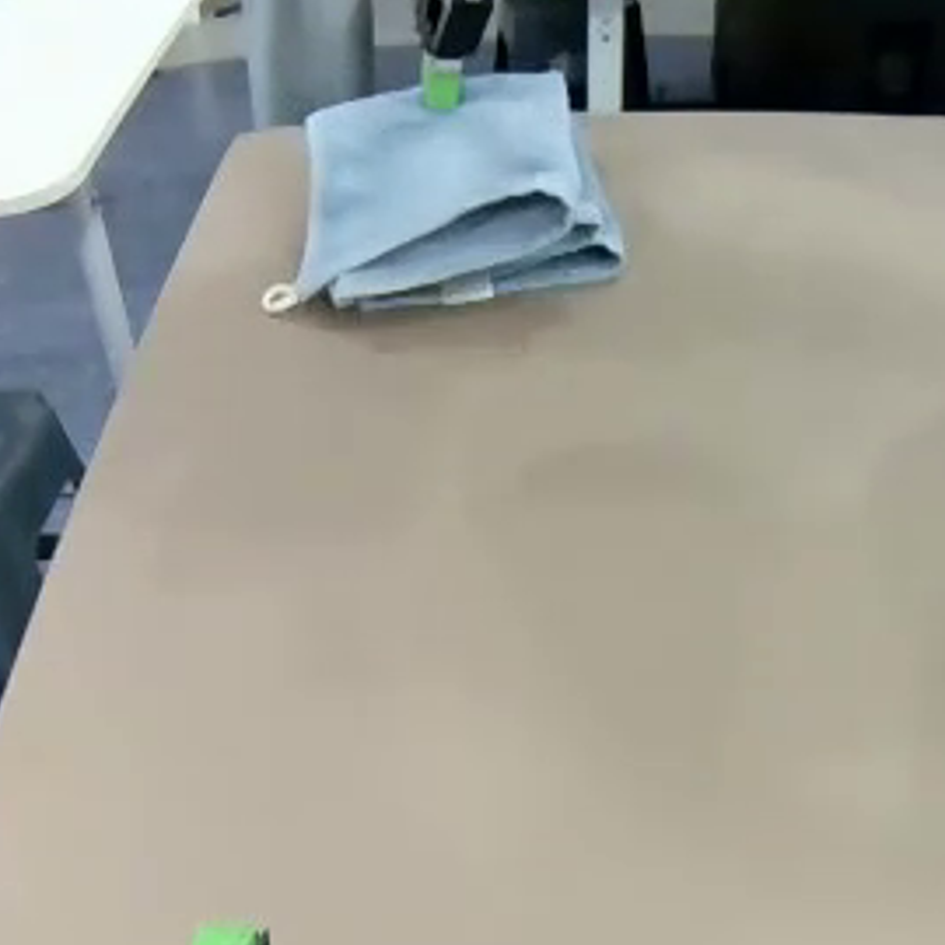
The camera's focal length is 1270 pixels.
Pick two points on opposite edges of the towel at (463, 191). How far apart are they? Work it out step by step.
Actual span: about 18.5 cm
Edge pixels: (310, 215), (594, 171)
Span in pixels = sqrt((594 - 310)^2 + (215 - 171)^2) = 287 px
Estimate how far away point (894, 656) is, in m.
0.56
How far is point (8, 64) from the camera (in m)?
1.09
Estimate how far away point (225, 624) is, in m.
0.57
